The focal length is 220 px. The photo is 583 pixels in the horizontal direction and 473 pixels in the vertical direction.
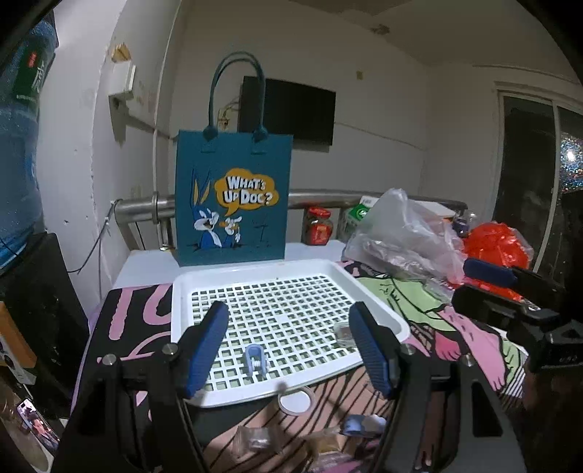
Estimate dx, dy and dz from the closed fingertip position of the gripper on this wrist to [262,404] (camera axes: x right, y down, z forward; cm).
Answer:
(-2.9, 14.2, 7.2)

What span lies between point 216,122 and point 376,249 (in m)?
1.412

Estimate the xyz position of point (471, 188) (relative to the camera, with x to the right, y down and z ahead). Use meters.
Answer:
(1.924, -0.607, 1.713)

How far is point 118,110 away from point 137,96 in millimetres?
193

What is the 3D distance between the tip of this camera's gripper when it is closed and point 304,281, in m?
0.310

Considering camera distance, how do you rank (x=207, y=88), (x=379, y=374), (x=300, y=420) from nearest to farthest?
(x=379, y=374) → (x=300, y=420) → (x=207, y=88)

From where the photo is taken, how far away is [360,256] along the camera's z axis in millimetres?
542

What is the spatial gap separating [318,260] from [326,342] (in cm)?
21.4

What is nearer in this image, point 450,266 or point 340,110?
point 450,266

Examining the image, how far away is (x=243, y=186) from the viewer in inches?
18.95

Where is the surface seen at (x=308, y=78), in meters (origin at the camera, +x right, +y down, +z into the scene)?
(0.160, -1.363, 1.447)

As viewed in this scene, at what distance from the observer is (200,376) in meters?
0.073

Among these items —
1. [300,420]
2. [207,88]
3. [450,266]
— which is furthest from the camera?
[207,88]

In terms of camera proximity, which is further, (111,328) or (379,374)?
(111,328)

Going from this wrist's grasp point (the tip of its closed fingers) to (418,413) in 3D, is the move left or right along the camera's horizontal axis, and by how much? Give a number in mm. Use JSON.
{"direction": "right", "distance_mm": 38}

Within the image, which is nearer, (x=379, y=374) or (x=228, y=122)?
(x=379, y=374)

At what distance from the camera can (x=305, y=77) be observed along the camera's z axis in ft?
4.707

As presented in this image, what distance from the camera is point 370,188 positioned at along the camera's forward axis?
6.911 ft

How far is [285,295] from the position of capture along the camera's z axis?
388 mm

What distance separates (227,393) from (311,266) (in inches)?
12.68

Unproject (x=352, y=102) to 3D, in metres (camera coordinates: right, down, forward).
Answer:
(0.572, -1.302, 1.663)

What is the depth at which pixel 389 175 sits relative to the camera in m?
2.143

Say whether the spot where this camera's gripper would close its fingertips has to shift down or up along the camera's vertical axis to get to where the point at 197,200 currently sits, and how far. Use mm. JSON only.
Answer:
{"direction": "up", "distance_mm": 133}

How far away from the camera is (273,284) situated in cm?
42.3

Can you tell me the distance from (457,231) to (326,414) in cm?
73.8

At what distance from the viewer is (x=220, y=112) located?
1.331 metres

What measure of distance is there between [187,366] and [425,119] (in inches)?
120.46
